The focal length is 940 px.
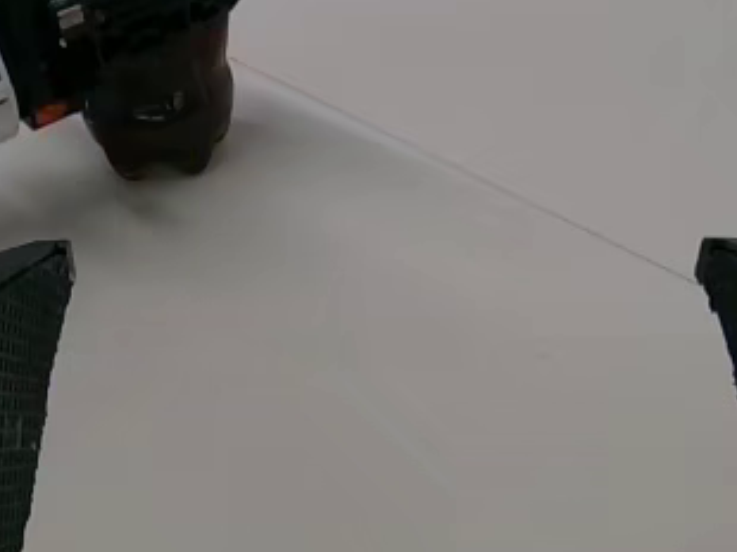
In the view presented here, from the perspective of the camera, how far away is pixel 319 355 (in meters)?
0.309

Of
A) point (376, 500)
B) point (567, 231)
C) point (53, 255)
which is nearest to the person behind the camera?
point (53, 255)

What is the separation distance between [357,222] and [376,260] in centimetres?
2.4

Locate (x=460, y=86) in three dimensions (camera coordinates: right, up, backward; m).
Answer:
(0.042, 0.088, -0.440)

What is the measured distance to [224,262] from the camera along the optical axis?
1.128 feet

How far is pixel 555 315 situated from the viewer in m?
0.322

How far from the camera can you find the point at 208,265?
342mm

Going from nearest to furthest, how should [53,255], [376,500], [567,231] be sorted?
1. [53,255]
2. [376,500]
3. [567,231]

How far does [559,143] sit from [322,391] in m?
0.167

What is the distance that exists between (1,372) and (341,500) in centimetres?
19.6

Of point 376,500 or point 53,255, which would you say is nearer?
point 53,255

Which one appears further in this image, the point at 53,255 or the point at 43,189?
the point at 43,189

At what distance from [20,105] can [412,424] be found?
169 millimetres

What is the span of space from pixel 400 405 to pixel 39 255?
209 millimetres

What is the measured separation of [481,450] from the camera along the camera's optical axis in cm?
28.0

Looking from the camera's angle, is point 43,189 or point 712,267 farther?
point 43,189

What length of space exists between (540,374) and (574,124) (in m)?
0.149

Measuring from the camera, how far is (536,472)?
0.900 feet

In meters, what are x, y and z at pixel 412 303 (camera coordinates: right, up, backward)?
(0.014, -0.009, -0.327)

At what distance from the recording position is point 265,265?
34.3 cm

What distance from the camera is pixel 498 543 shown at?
0.257 meters

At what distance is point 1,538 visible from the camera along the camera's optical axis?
0.080 metres

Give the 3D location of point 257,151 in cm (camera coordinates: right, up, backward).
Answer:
(-4.7, 5.3, -40.0)
